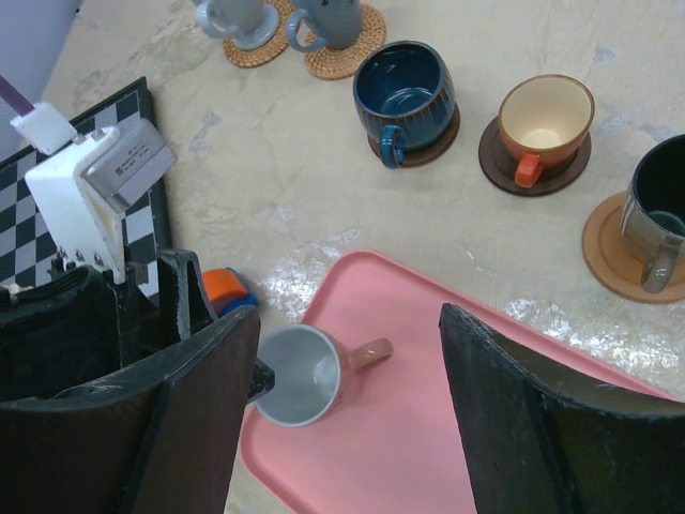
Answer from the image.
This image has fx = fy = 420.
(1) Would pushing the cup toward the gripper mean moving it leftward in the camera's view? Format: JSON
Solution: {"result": "yes"}
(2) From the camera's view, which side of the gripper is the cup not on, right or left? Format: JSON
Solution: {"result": "left"}
